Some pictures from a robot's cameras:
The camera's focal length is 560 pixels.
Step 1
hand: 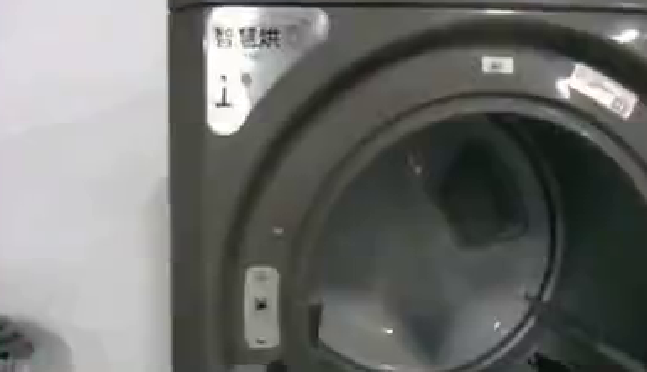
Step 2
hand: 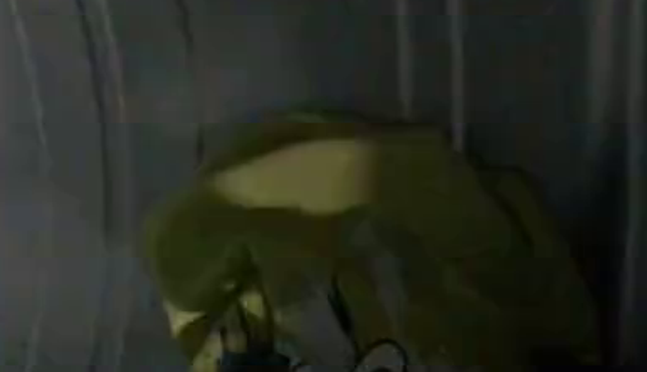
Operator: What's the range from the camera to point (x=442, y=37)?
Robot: approx. 22.8 cm
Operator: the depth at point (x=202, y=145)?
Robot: approx. 25.5 cm
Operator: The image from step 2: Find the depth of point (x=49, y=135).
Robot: approx. 26.6 cm
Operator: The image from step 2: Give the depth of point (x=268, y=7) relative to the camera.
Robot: approx. 23.6 cm
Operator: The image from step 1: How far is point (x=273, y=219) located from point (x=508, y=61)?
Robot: approx. 12.5 cm
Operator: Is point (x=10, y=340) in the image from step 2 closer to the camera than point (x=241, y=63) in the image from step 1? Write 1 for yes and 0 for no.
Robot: 0
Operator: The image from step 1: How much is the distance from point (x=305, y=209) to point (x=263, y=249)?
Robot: approx. 2.5 cm
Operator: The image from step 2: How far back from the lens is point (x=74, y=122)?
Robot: approx. 26.3 cm
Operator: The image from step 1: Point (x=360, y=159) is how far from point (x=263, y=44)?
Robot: approx. 6.3 cm
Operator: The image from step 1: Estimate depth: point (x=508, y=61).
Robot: approx. 24.1 cm
